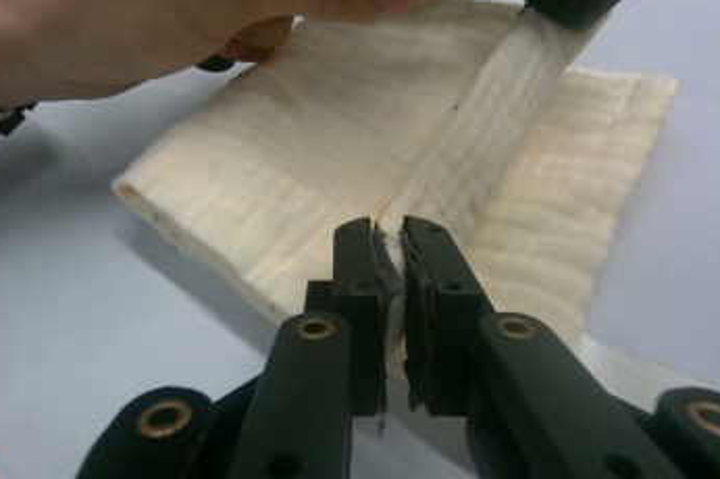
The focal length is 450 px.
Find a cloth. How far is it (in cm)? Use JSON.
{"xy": [419, 113], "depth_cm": 13.8}
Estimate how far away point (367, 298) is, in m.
0.075
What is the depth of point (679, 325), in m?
0.123
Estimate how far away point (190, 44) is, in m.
0.141
